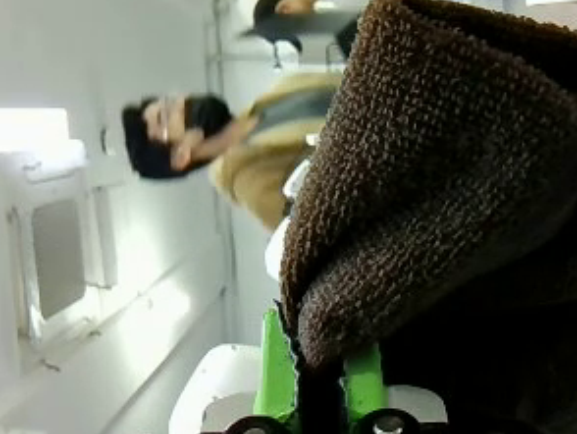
The distance from the camera to the dark brown cloth at pixel 532,185 is 0.11 metres.
From the viewpoint of this photo, the point at 120,389 is 3.71 metres away.
In camera coordinates, the point at 67,103 has a depth of 3.25 metres.
Between the point at 10,79 and the point at 369,205, the one that comes first in depth is the point at 369,205.
Measured from the camera, the point at 52,405 is 3.00 metres away.
The distance from the dark brown cloth at pixel 532,185 to the point at 369,205 is 0.03 metres.
